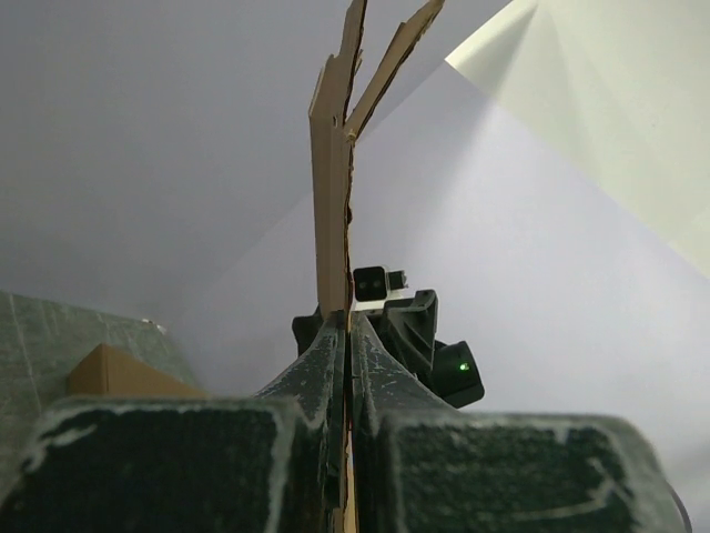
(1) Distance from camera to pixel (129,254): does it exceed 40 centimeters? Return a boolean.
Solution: True
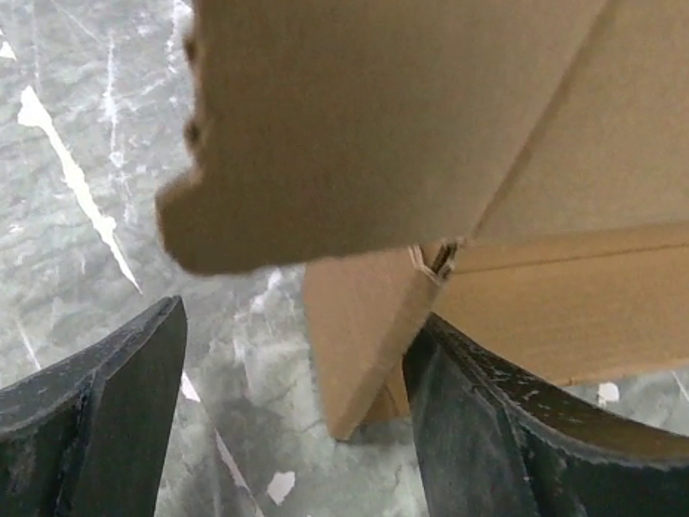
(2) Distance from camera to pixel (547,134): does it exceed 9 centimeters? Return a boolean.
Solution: False
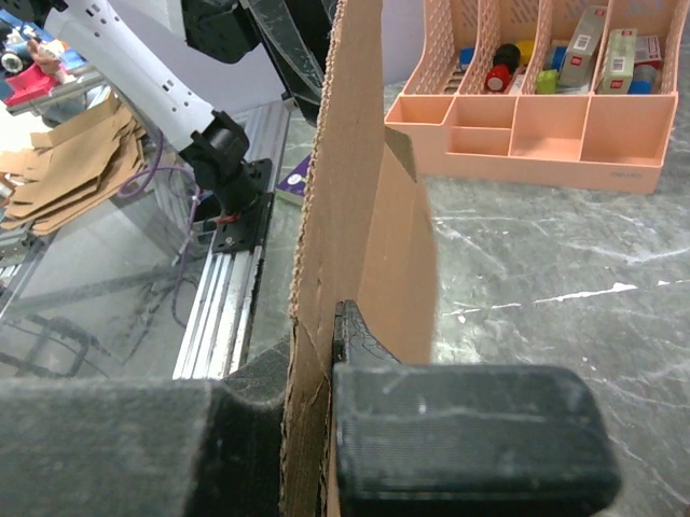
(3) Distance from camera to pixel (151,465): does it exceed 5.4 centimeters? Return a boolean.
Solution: False
